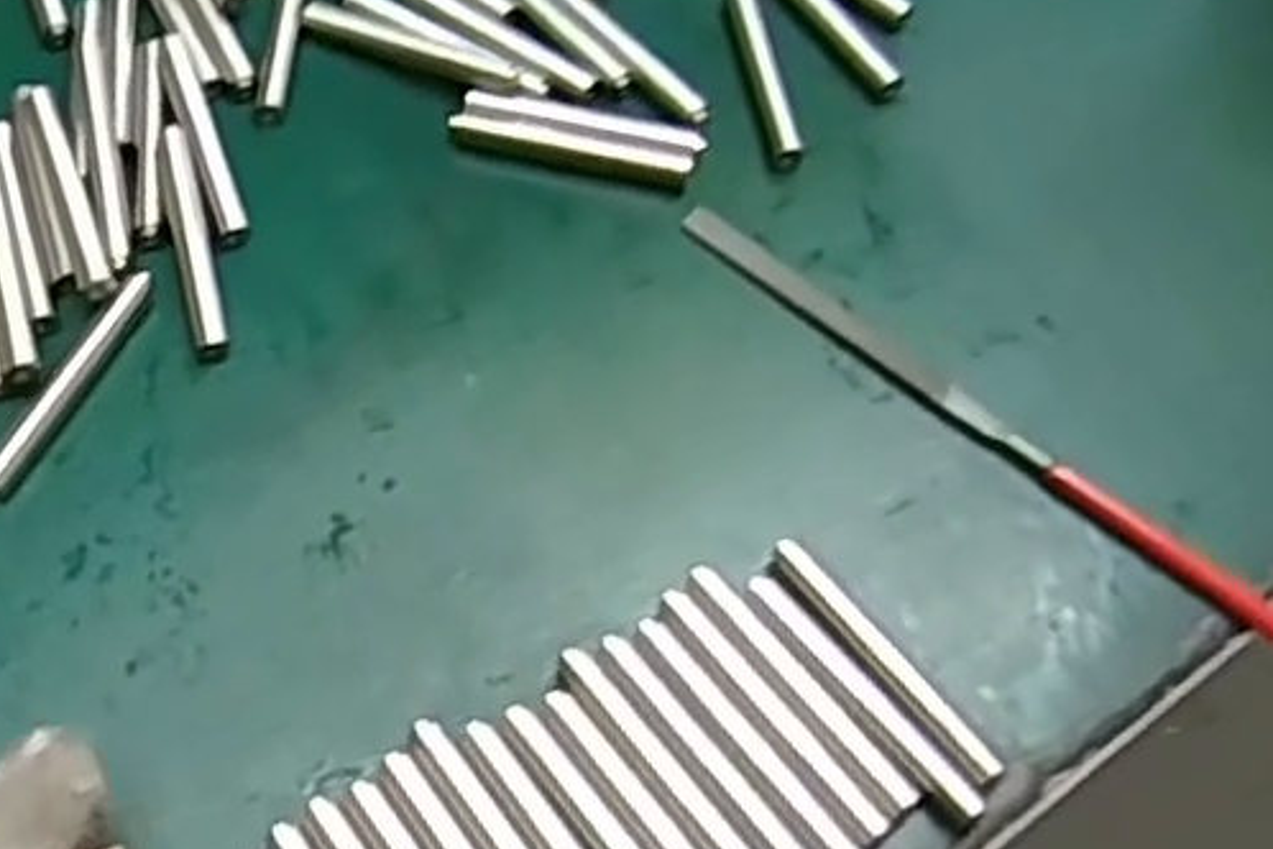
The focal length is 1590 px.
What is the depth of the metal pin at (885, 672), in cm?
31.0
